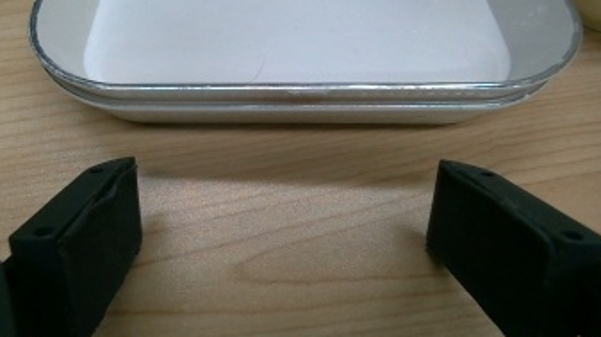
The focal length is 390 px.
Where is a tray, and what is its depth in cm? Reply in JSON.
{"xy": [197, 32], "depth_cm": 13.0}
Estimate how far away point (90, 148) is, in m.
0.116
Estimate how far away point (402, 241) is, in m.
0.103
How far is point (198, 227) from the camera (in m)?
0.104
